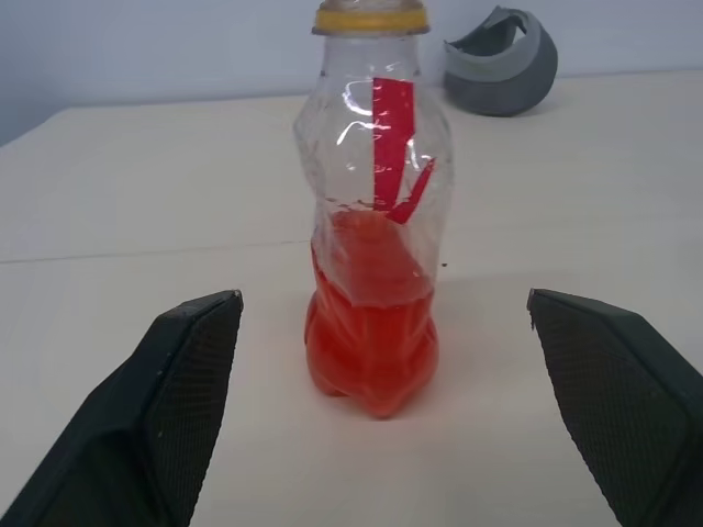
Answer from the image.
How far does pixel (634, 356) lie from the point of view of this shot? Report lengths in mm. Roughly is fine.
67 mm

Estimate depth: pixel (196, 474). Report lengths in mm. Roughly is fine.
72 mm

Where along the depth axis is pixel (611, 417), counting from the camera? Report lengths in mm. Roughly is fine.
72 mm

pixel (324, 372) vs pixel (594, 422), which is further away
pixel (324, 372)

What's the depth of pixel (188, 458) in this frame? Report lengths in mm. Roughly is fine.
69 mm

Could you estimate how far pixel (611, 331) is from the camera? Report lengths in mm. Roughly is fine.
72 mm

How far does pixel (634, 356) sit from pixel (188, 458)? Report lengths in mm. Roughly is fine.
72 mm

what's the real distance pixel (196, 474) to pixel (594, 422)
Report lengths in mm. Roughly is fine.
70 mm

